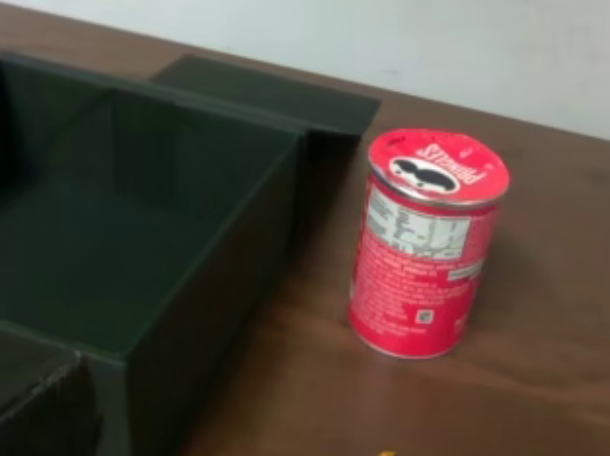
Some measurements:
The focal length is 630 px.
Tip to tip, the red chip can measures about 116 mm.
For the red chip can, the width is 61 mm.
The distance from the camera to the red chip can is 302 mm.
